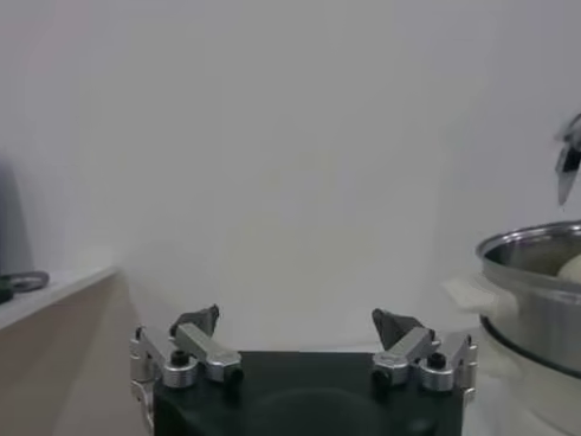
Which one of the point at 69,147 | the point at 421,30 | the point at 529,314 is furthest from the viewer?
the point at 69,147

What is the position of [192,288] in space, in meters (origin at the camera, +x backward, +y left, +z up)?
(-0.757, 0.193, -0.137)

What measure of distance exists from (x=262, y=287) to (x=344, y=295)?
15.7 cm

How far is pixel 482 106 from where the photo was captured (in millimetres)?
666

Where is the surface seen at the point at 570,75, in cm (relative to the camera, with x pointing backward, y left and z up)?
(-64.5, -46.1, 23.5)

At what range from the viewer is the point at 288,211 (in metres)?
0.721

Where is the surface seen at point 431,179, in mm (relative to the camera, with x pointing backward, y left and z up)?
(-689, -247, 68)

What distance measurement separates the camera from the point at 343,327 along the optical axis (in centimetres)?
73.3

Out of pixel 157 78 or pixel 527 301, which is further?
pixel 157 78

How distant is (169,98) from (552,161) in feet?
2.236

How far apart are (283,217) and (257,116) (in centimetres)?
18.9

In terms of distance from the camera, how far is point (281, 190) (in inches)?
28.25

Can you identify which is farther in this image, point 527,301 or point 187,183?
point 187,183

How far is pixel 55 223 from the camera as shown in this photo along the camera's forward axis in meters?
0.770

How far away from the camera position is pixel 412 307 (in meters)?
0.716

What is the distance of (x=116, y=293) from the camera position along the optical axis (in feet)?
2.544

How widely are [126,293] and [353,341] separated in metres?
0.457

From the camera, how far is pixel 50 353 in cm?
80.9

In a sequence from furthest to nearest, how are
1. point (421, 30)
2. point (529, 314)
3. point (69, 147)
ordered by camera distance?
point (69, 147) > point (421, 30) > point (529, 314)

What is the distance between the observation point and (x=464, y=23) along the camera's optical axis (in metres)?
0.655

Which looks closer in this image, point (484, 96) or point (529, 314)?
point (529, 314)

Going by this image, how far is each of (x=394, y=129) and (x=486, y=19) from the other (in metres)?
0.230

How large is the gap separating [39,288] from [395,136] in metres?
0.644
